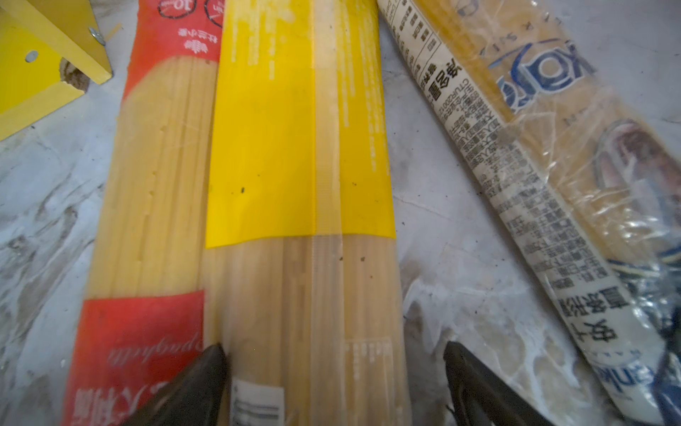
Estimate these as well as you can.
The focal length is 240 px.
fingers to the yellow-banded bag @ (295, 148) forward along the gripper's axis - 39 mm.
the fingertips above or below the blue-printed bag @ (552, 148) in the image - Below.
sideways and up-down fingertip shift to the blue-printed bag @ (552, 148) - Right 86 mm, then up 71 mm.
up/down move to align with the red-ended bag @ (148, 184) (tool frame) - Up 54 mm.
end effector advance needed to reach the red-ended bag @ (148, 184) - 43 mm.
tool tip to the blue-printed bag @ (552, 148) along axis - 33 mm.
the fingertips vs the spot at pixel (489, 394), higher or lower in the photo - Higher.
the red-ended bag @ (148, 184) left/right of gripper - Left.
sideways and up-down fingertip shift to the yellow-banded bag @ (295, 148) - Left 15 mm, then up 70 mm.
